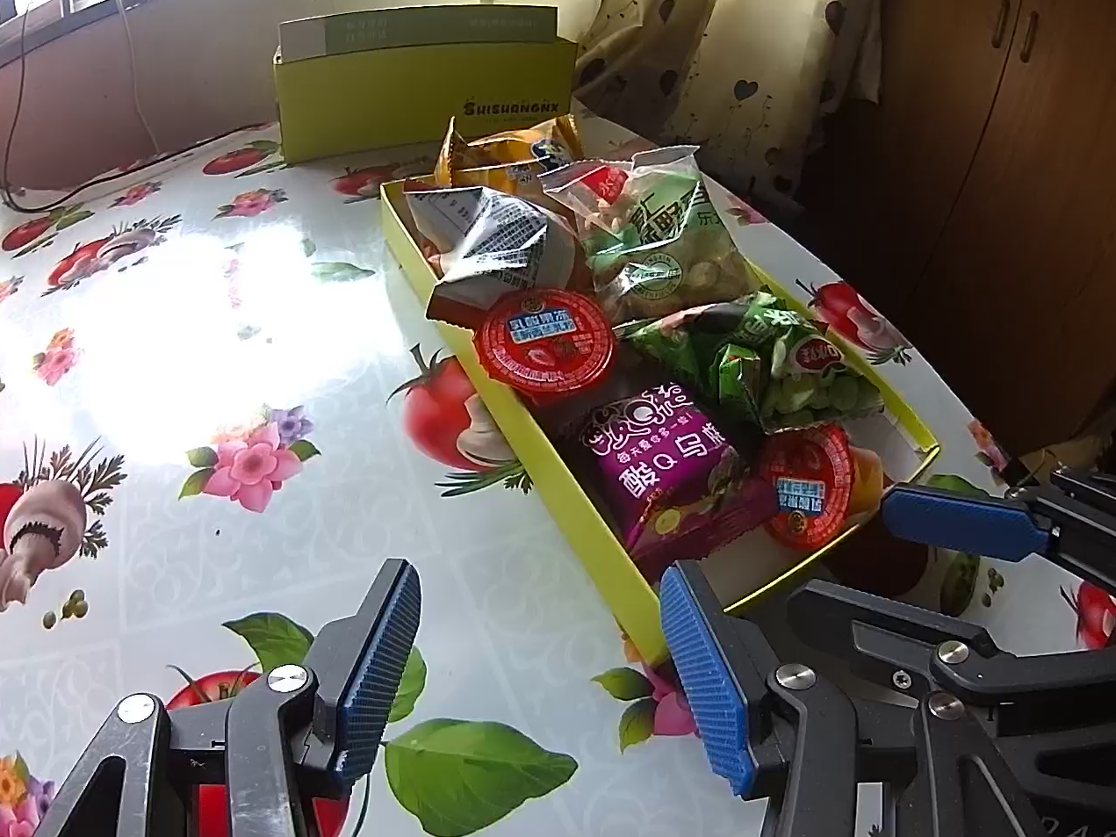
### When sorting by increasing size, is it an error if the yellow-green box at (380,97) comes later than the red cup lid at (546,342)?
no

### To drag a selection box from the center of the red cup lid to the center of the purple packet at (678,489) in top-origin pixel coordinates, would the y displacement be negative or positive?
positive

### If the left arm grips the yellow-green box at (380,97) across its width and the right arm grips the red cup lid the same way, which arm's gripper is open wider, left arm or right arm?
left arm

